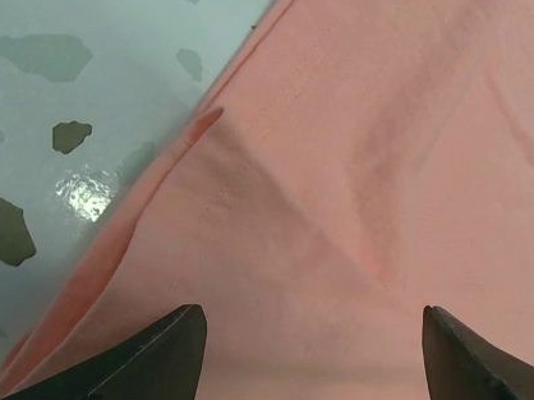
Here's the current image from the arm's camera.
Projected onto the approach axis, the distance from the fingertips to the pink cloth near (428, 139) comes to 11.5 centimeters.
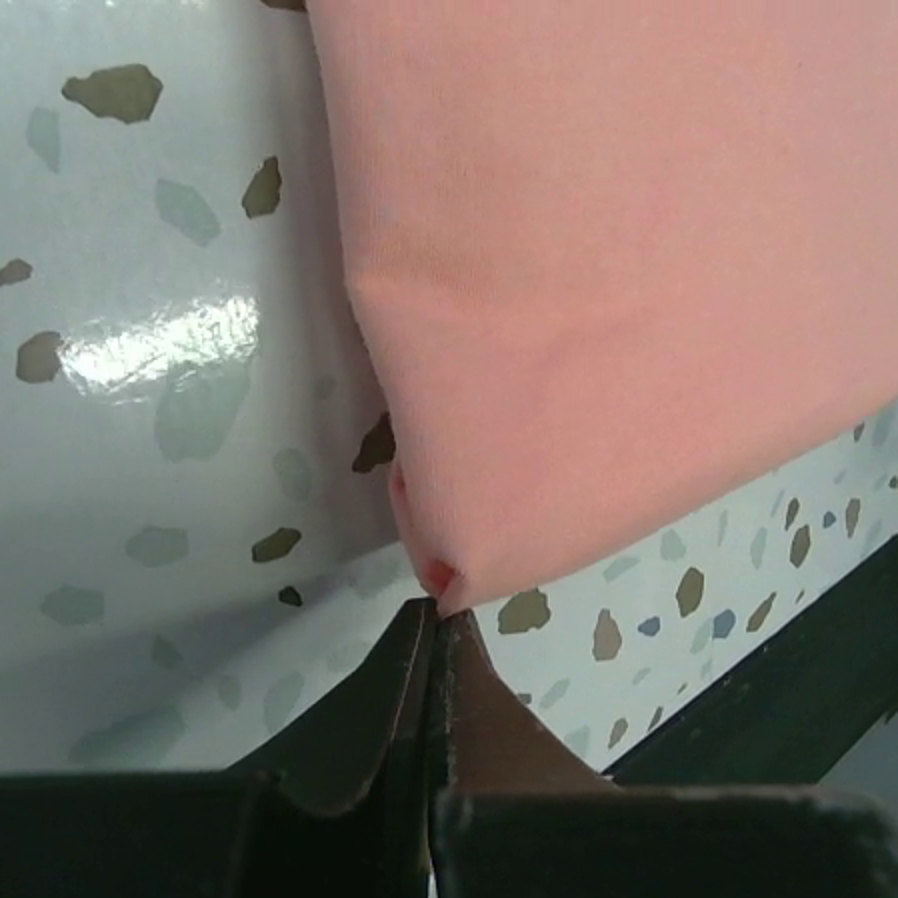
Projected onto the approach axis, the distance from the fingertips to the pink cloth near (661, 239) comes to 6.7 centimeters.
